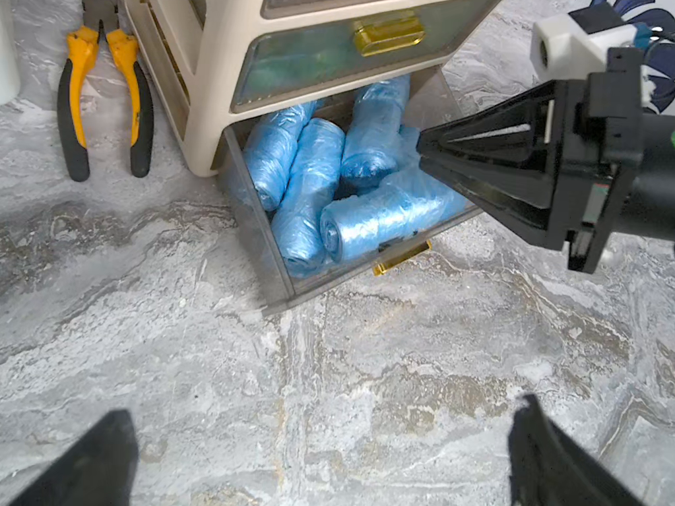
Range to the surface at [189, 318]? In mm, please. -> Around 292 mm
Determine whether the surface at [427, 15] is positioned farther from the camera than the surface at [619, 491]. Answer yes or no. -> Yes
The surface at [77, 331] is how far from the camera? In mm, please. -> Around 266 mm
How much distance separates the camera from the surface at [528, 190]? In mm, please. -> Around 221 mm
